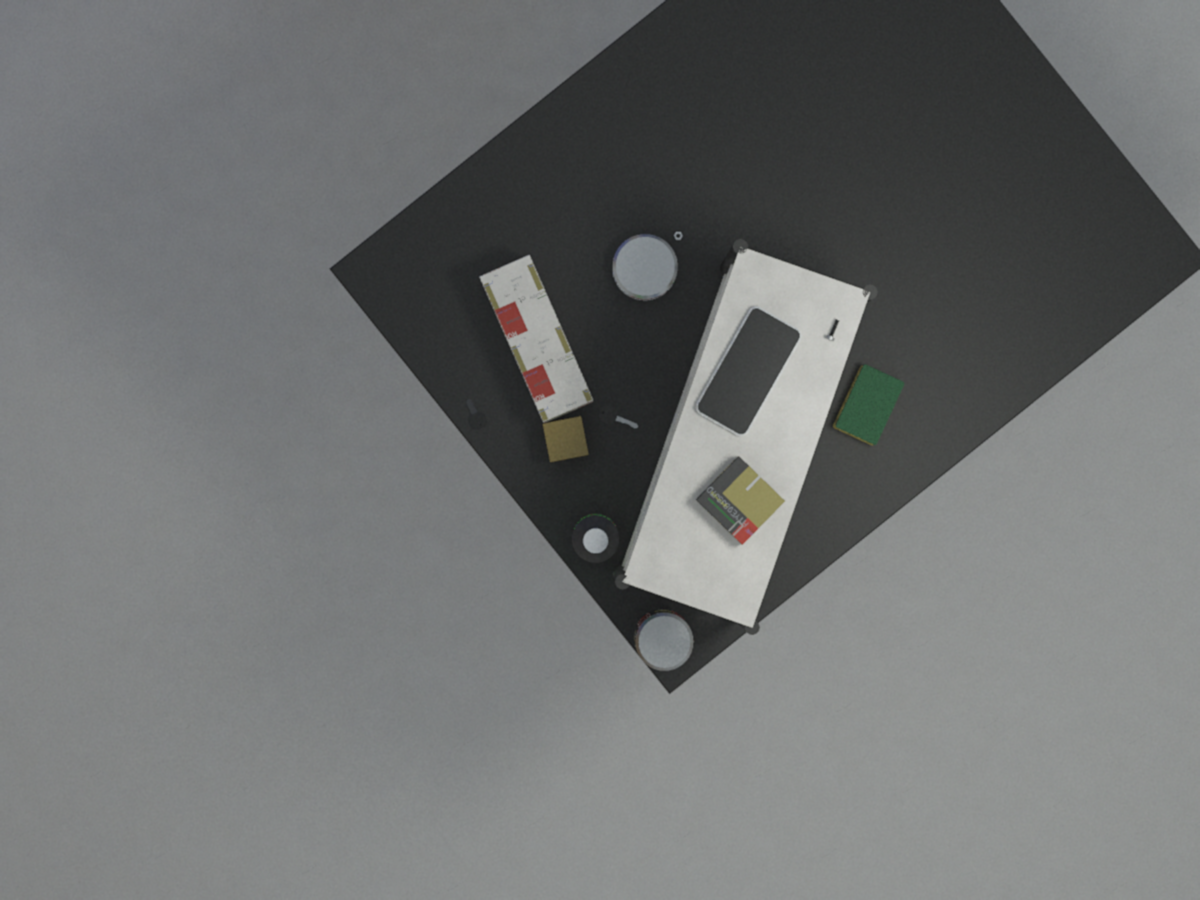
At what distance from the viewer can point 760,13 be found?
3.313 meters

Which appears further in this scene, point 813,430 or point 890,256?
point 890,256

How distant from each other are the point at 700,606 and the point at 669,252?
1.726 ft

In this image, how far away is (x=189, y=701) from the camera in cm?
409.6

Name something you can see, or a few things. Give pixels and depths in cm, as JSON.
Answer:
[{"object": "can", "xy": [645, 267], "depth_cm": 327.4}, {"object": "box", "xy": [536, 339], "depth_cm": 323.5}]

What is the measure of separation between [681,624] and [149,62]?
1.512 m

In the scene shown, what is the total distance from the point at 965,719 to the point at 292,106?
1495 mm

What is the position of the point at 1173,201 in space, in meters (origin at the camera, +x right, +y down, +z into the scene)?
(0.944, -0.409, 4.111)

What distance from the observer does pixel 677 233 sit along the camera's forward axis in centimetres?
330.6

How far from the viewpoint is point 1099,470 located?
4.106 m

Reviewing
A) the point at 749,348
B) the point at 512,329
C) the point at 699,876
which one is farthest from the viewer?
the point at 699,876

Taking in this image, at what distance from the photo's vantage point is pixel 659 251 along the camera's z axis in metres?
3.274

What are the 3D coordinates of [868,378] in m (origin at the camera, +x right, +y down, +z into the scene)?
(0.352, -0.094, 3.271)

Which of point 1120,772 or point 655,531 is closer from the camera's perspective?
point 655,531

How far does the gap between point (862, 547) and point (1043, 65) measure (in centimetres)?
104.7

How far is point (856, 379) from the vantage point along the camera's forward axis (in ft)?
10.745

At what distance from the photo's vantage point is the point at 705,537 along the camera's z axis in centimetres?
299.9

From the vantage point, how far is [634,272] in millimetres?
3274
